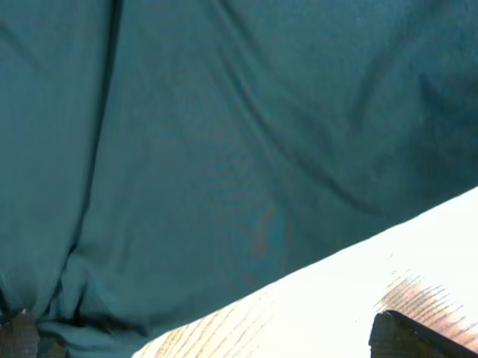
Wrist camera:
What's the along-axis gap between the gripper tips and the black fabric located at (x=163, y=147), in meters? Something like 0.219 m.
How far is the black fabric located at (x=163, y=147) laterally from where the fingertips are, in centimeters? I'd say 3.5 cm left.
